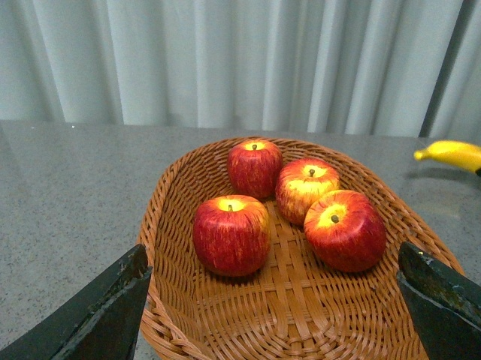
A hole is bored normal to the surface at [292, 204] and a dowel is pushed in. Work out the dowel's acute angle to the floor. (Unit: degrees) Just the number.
0
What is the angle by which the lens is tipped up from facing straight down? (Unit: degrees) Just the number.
61
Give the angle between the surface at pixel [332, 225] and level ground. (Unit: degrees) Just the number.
41
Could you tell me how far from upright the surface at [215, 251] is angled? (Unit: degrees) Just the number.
8
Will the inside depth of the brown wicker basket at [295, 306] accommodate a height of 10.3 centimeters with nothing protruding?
no
